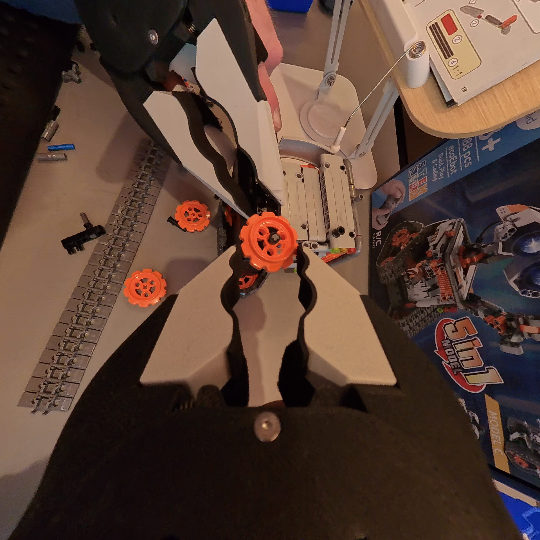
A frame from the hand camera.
### depth from camera for the beige tabletop at (44, 263)
[centimeters] Tell me briefly.
Maybe 22.6 cm.

### Pick the farther one: point (370, 42) or point (118, 295). Tell me briefly.
point (370, 42)

### At what distance from the camera does point (173, 308) appear (centimeters)? Tell me briefly.
Somewhere near 8.5 cm.

### Tell me how far into the scene point (386, 95) sits, measured from the camera. [centimeters] Tell me briefly.
Looks like 24.4 cm.

